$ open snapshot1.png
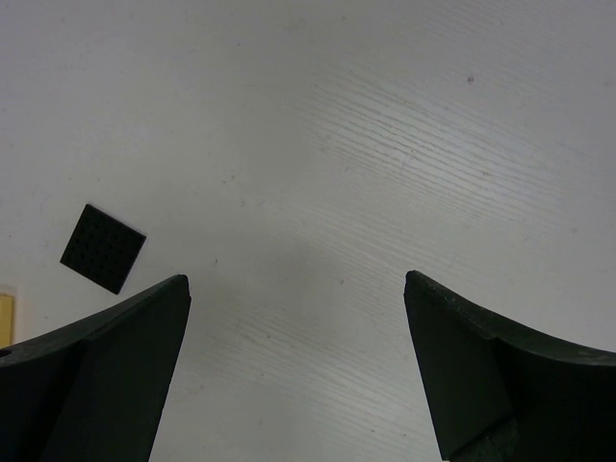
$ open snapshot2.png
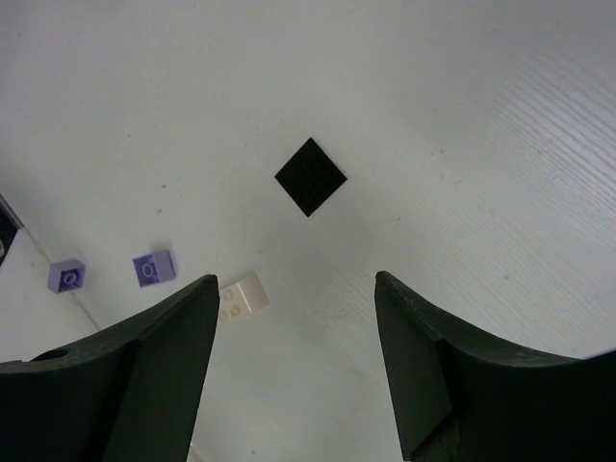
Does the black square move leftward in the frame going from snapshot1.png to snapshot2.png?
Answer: no
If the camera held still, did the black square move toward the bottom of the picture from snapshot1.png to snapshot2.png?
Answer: no
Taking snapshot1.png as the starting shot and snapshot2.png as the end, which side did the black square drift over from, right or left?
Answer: left
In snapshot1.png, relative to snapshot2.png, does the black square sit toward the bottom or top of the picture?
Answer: bottom
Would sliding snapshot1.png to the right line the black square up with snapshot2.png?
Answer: yes
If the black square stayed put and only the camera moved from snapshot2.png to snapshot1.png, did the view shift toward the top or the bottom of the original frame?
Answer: the top
